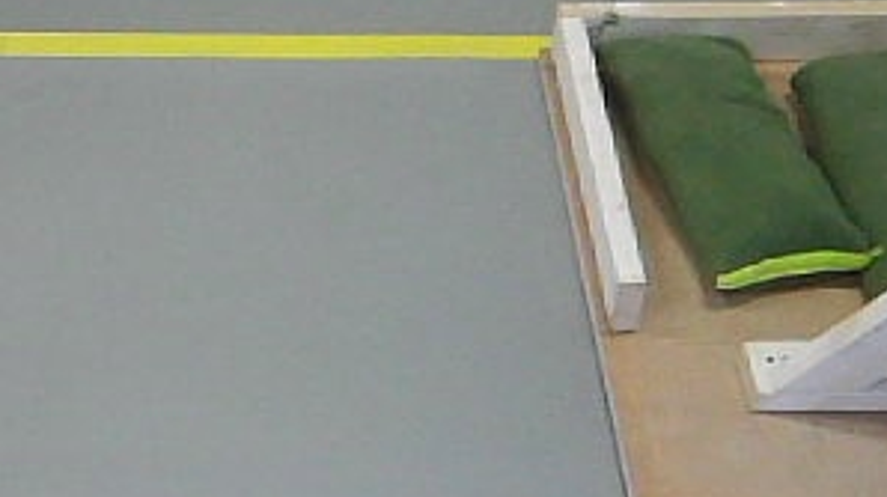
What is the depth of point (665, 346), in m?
1.704
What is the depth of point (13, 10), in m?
2.154
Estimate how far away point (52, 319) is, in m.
1.753
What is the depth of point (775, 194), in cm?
176.2
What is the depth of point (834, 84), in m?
1.918
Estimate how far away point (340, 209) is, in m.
1.909
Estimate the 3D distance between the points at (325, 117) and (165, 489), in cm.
68.5
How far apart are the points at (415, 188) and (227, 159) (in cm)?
25.6
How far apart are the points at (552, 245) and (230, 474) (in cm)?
53.8
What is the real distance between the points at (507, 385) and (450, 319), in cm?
11.9
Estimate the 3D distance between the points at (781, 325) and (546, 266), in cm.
28.9
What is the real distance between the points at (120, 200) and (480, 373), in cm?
53.3
